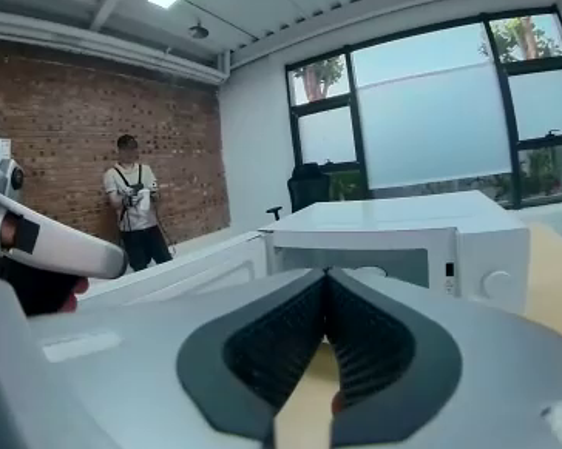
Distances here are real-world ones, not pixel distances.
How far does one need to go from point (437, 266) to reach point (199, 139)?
135.10 inches

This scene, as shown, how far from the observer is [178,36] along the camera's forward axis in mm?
2253

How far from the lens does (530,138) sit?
140.6 cm

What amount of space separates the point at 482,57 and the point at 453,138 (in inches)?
38.02

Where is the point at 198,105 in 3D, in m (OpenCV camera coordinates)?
(-1.259, -1.636, 3.071)

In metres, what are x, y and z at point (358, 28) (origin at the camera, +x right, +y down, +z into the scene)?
(0.820, -2.203, 1.932)

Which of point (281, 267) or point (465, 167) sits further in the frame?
point (465, 167)

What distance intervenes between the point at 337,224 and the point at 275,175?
2779 millimetres

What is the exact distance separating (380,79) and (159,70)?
108.71 inches

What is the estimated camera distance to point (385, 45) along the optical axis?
1976mm

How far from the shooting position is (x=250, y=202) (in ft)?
11.418

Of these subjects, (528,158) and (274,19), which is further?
(274,19)

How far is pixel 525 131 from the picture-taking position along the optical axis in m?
1.416

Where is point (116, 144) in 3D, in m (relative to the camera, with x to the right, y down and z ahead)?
(-1.860, -0.769, 2.317)

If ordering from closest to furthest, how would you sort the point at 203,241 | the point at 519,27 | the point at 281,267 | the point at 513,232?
the point at 513,232, the point at 281,267, the point at 519,27, the point at 203,241

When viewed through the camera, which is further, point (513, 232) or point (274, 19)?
point (274, 19)

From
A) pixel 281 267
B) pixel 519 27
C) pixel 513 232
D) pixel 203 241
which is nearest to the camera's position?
pixel 513 232

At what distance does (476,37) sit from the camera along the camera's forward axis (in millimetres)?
1366

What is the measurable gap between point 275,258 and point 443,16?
9.546 ft

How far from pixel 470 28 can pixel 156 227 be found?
390.3 cm

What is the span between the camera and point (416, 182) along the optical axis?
7.406 ft

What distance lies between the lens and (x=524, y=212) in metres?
1.618

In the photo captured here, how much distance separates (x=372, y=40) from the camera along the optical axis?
2009 mm
